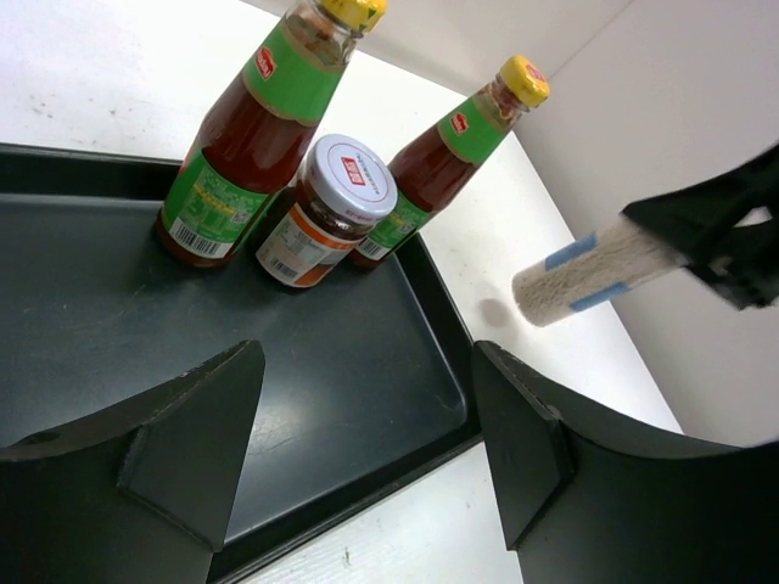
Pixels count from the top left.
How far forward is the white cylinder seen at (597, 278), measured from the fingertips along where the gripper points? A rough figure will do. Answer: Around 7 in forward.
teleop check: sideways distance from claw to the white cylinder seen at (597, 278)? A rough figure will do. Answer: Just about 7 in right.
